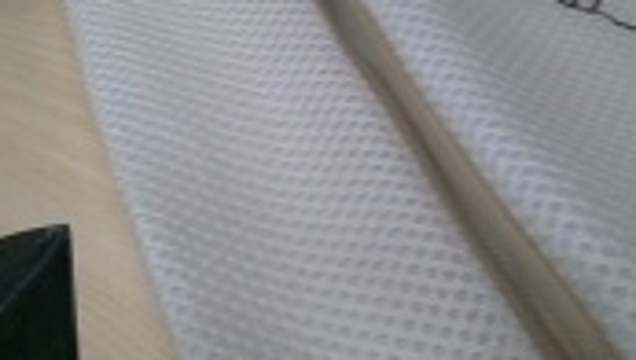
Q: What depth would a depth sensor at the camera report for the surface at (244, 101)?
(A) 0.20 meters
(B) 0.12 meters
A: A
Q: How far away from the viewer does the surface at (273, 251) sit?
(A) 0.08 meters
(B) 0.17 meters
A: B
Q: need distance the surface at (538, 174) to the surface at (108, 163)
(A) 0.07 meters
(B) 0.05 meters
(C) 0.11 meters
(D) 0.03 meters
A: C
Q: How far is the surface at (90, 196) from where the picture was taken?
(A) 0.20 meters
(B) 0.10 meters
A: A
